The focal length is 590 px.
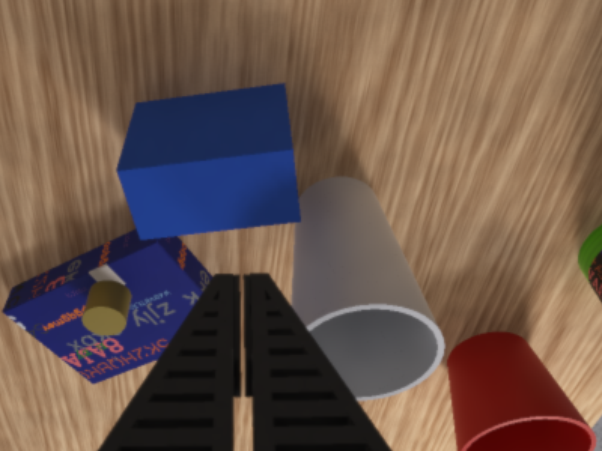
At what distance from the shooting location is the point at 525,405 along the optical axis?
1.281 feet

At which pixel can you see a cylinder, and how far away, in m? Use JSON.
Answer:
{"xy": [107, 307], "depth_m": 0.338}

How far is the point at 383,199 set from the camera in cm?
35.9

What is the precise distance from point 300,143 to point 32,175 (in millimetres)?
156

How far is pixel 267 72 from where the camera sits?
11.76 inches

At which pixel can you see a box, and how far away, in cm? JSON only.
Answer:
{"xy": [152, 305], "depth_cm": 37.2}

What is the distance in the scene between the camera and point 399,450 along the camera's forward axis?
0.552 meters

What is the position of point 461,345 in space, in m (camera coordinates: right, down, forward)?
(0.117, 0.088, 0.453)

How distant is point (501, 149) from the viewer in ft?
1.124

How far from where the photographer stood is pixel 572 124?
13.20 inches

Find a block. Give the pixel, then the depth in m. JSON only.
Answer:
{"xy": [209, 163], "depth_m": 0.257}

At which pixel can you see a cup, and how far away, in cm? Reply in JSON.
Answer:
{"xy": [355, 277], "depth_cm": 27.2}

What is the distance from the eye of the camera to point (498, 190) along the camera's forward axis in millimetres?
362

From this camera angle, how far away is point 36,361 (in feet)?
1.434

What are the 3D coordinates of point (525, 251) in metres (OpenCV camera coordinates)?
(0.144, 0.016, 0.397)
